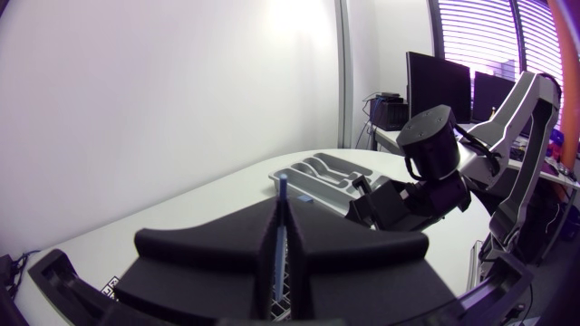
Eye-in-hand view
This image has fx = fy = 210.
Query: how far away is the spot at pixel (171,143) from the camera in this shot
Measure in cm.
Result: Approximately 64.0 centimetres
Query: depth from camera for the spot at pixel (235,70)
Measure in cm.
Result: Approximately 76.1 centimetres
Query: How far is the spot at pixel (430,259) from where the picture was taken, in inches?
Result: Approximately 12.9 inches
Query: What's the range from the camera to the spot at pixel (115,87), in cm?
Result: Approximately 45.3 centimetres
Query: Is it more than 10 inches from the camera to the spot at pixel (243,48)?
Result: Yep
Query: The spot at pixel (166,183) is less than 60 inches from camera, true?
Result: Yep
